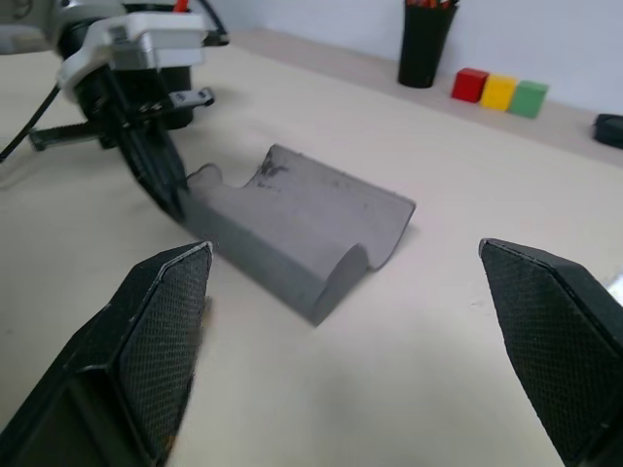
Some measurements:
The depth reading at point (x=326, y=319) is 22.8 centimetres.
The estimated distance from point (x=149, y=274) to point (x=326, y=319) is 16.7 centimetres.
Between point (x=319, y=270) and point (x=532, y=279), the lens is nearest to point (x=532, y=279).
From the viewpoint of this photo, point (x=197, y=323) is 9.0 centimetres away.
